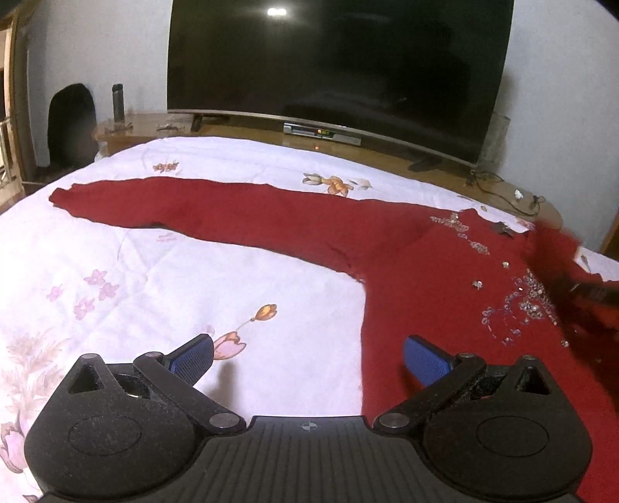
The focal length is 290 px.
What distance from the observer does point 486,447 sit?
4.5 centimetres

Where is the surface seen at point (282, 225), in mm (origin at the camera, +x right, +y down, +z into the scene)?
(-30, -44, 296)

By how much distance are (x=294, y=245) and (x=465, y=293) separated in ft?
0.565

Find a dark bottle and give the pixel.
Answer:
[117,101]

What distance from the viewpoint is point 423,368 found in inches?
4.84

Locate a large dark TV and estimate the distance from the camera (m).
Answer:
(341, 66), 0.758 m

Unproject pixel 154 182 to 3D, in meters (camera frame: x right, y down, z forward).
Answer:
(-0.206, -0.113, 0.332)

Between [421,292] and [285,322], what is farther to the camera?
[421,292]

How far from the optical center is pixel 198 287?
219mm

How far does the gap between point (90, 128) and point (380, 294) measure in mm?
2138

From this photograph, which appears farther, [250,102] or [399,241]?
[250,102]

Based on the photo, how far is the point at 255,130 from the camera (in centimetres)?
96.8

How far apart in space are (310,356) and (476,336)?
139 mm

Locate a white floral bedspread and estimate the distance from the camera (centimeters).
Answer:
(194, 271), 23.1 centimeters

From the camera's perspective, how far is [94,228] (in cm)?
25.2

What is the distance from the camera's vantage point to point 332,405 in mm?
159

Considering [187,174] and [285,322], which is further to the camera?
[187,174]

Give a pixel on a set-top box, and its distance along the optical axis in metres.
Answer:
(321,134), 0.927 metres

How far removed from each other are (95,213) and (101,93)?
178.8 cm

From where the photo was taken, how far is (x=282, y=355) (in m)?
0.183

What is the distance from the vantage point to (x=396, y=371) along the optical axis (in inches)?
6.89

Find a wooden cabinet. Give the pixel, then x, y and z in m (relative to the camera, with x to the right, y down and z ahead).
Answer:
[387, 155], at (0.255, -0.382, 0.909)
